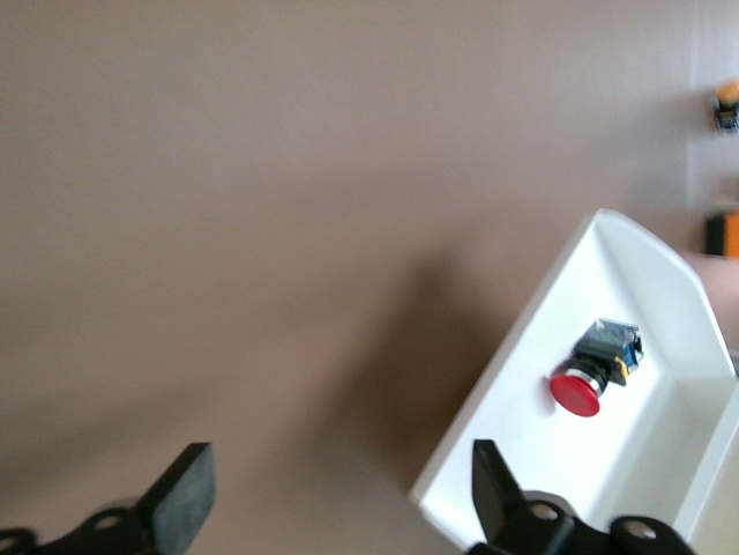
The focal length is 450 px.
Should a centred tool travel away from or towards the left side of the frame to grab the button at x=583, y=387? away from
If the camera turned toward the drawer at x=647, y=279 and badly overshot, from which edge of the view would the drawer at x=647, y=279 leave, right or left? left
